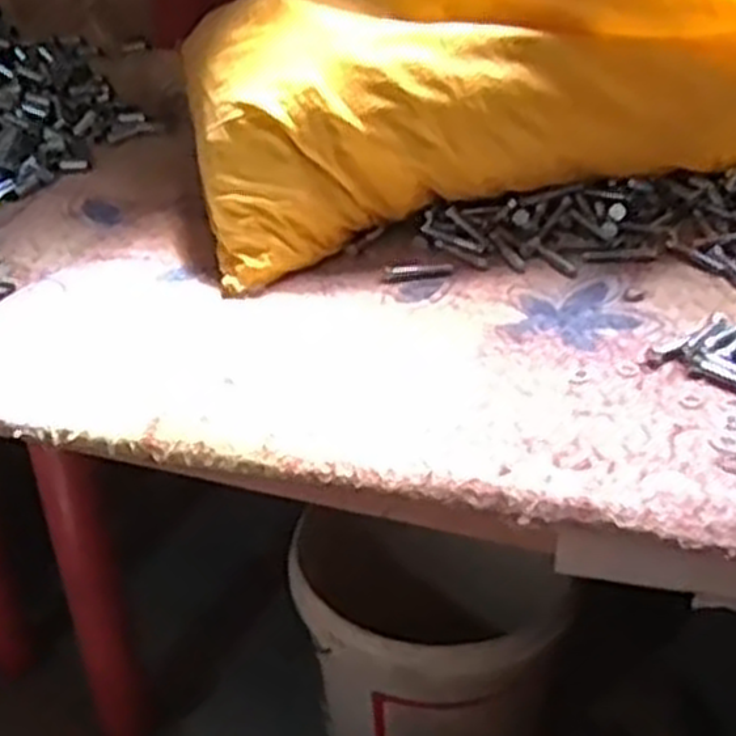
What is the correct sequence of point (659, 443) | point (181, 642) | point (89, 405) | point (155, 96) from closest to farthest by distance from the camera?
point (659, 443) < point (89, 405) < point (181, 642) < point (155, 96)

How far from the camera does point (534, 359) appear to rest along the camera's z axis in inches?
30.54

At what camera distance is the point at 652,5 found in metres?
0.870

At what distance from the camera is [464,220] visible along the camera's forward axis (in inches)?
37.41

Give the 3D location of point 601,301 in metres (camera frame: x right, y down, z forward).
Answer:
(0.180, -0.050, 0.839)

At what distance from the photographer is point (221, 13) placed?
98.6 cm

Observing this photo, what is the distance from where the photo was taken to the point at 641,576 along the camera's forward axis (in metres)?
0.638

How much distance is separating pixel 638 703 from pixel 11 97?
36.69 inches

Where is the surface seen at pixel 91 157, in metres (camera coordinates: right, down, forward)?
(-0.301, -0.227, 1.118)

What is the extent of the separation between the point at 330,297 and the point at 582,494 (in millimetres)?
313

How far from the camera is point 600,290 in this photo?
857 millimetres

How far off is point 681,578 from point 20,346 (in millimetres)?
532

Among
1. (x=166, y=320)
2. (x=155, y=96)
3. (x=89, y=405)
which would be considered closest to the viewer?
(x=89, y=405)

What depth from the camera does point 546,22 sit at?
91.4 cm

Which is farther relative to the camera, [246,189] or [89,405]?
[246,189]

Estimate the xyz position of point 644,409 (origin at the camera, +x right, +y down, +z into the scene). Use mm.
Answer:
(182, 29, 713)

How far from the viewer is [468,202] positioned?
960 mm

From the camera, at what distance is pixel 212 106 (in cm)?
92.1

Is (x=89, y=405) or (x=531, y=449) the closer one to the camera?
(x=531, y=449)

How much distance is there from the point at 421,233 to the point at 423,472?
330 millimetres

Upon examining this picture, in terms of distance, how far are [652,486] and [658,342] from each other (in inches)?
7.13

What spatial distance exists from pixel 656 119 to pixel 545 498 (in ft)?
1.376

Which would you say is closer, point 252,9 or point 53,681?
point 252,9
